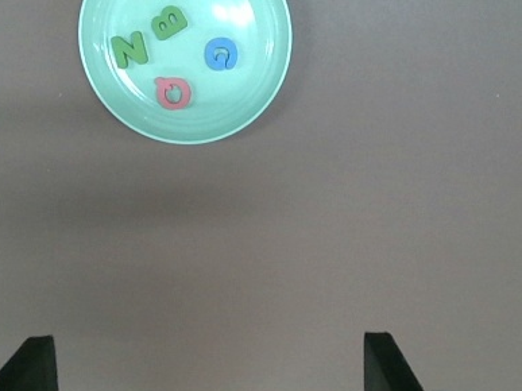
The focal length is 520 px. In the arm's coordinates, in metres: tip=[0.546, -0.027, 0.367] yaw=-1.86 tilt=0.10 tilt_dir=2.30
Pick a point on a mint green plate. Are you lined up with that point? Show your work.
Mint green plate: pixel (185, 28)
Spot straight below the gripper: (248, 139)
Gap right in the picture ≈ -0.060 m
Gap up in the picture ≈ 0.110 m
Picture right, in the arm's axes = (cos(yaw), sin(yaw)) = (cos(-1.86), sin(-1.86)) = (-0.285, -0.958)
Picture up, in the arm's axes = (-sin(yaw), cos(yaw)) = (0.958, -0.285)
Move = gap right * picture right + gap up * picture up = -0.060 * (-0.285, -0.958) + 0.110 * (0.958, -0.285) = (0.122, 0.026) m
Goal = tip + move = (0.546, -0.027) + (0.122, 0.026) = (0.668, -0.001) m
Distance to move = sqrt(0.122^2 + 0.026^2) = 0.125 m
Lined up (within 0.02 m)? 0.125 >= 0.02, so no
